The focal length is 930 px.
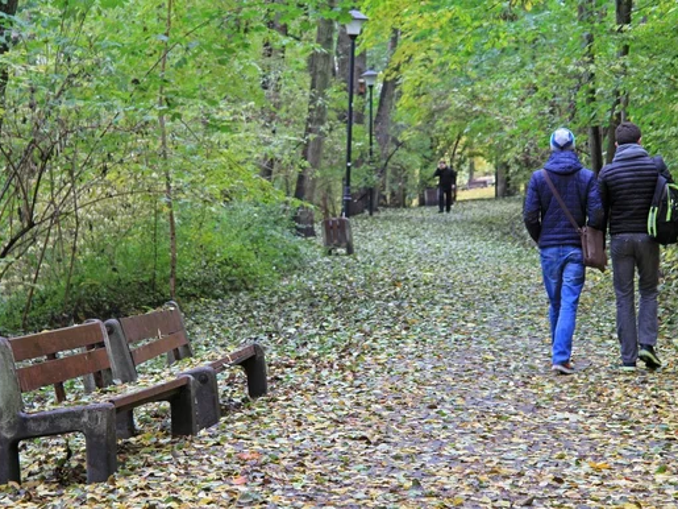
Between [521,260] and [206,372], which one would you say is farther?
[521,260]

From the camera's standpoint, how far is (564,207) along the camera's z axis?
8.24 meters

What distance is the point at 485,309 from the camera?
40.6 feet

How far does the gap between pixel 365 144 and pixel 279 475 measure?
26786 millimetres

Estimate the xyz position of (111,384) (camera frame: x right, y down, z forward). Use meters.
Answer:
(-1.74, 0.99, 7.13)

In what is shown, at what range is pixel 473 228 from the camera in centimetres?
2732

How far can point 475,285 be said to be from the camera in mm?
14872

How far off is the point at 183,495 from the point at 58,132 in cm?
634

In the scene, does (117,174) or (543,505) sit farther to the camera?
(117,174)

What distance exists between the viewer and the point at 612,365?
8480mm

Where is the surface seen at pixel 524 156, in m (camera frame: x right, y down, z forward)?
(5.15, -2.72, 25.85)

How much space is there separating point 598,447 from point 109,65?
22.0ft

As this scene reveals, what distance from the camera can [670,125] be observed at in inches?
409

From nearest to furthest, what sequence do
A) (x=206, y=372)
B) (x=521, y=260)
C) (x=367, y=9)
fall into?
(x=206, y=372) < (x=367, y=9) < (x=521, y=260)

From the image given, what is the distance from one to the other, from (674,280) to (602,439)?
7.98m

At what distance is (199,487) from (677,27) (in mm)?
8141

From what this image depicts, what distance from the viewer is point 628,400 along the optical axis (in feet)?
23.6

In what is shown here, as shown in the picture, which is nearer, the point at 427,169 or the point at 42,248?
the point at 42,248

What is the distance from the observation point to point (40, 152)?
35.0 feet

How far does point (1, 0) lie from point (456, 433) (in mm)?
7281

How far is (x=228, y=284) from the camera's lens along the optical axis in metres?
15.6

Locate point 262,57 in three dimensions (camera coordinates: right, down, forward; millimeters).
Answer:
(-1808, -4662, 22119)

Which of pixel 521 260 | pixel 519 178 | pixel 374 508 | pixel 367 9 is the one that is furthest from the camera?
pixel 519 178
